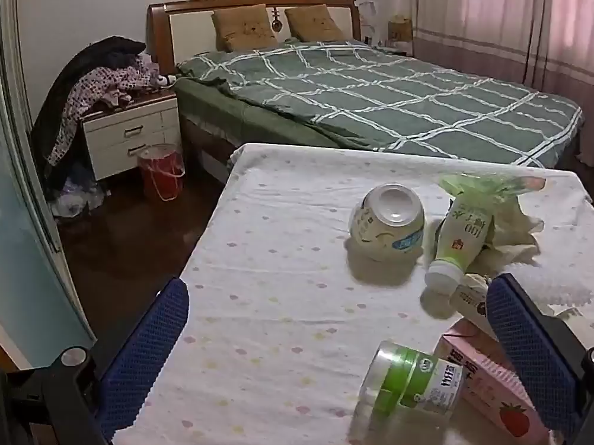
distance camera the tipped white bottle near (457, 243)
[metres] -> That's 0.365 metres.
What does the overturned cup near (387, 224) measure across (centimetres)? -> My estimate is 8.4 centimetres.
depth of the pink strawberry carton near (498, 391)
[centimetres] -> About 21.7 centimetres.
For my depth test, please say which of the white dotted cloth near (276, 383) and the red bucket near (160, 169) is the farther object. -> The red bucket is further.
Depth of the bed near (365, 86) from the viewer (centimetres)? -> Looks like 192.2 centimetres.
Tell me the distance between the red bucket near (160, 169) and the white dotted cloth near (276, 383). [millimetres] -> Looks like 1759 millimetres.
